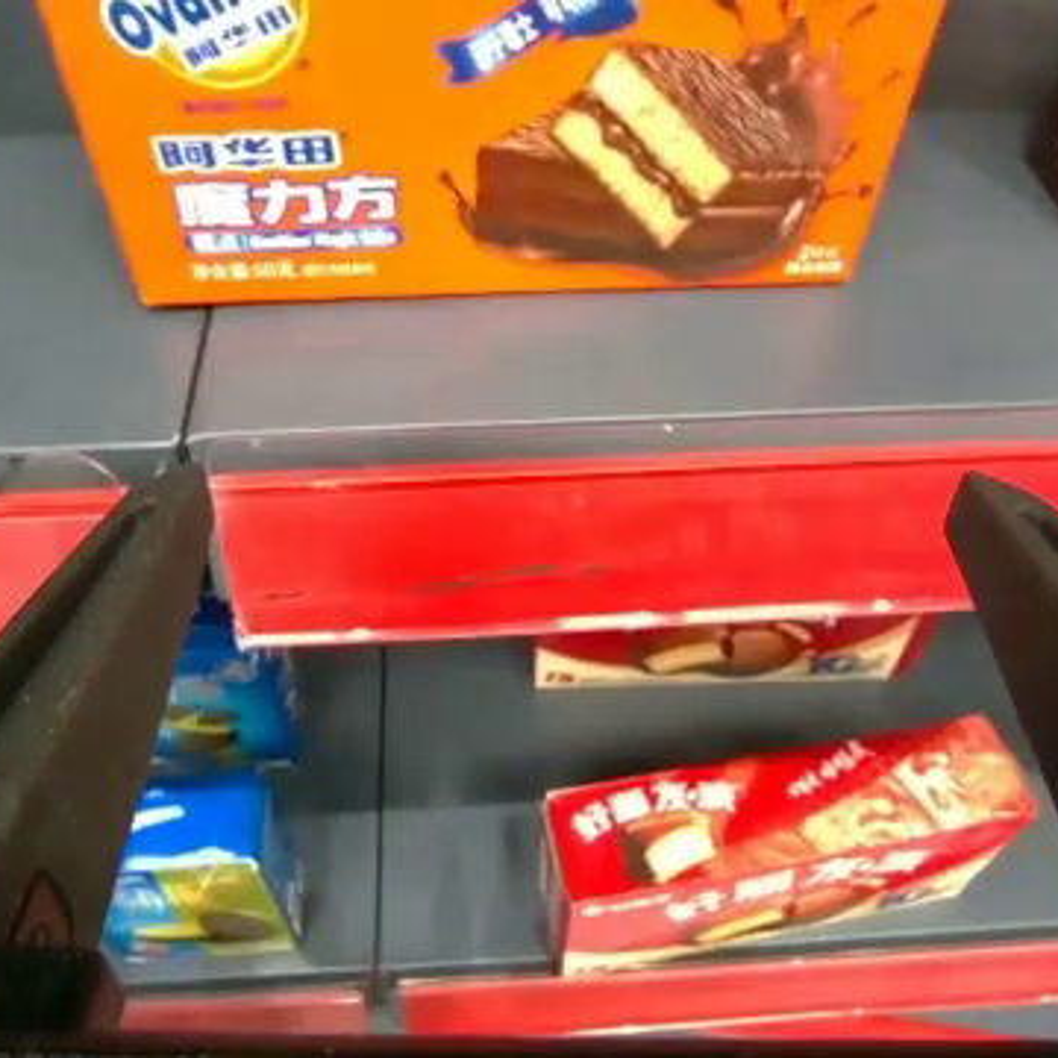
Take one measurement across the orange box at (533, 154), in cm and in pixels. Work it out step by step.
True size: about 18.1 cm
Opposite edges: (89, 154), (891, 154)
Size in pixels = 891 - 89 = 802 px
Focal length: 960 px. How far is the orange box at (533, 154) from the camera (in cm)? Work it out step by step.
Distance from the camera = focal length * true size / size in pixels = 960 * 18.1 / 802 = 21.7 cm
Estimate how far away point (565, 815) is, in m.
0.457
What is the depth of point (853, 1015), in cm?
50.5
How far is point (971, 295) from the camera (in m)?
0.247
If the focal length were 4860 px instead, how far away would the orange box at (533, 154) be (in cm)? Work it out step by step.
Distance from the camera = focal length * true size / size in pixels = 4860 * 18.1 / 802 = 109.7 cm
